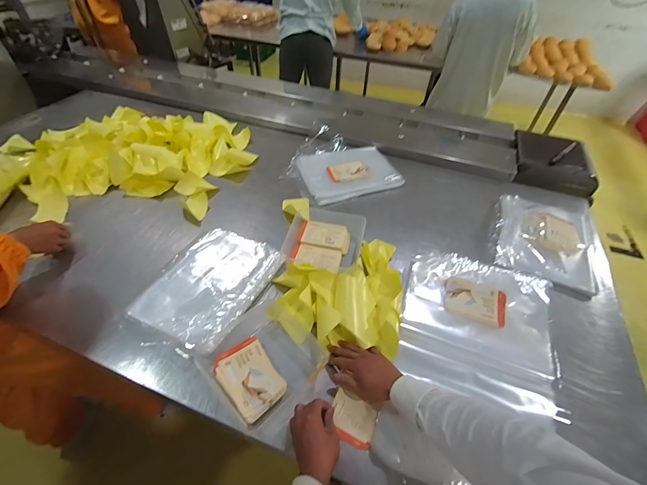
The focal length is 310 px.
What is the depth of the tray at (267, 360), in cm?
62.4
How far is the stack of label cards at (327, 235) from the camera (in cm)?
87.2
